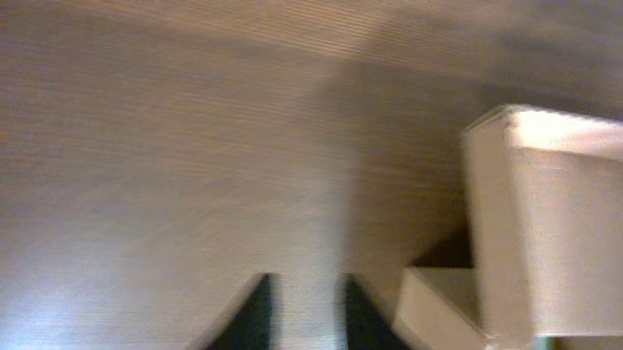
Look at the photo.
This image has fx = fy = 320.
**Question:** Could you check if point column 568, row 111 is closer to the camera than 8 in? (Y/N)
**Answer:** N.

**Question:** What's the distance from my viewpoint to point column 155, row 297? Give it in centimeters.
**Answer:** Roughly 24.5 cm.

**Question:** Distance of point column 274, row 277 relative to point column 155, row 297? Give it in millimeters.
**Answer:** Roughly 94 mm.

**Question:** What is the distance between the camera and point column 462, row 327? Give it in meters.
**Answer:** Roughly 0.222 m.

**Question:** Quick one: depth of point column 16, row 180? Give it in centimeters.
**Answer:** Roughly 21.0 cm.

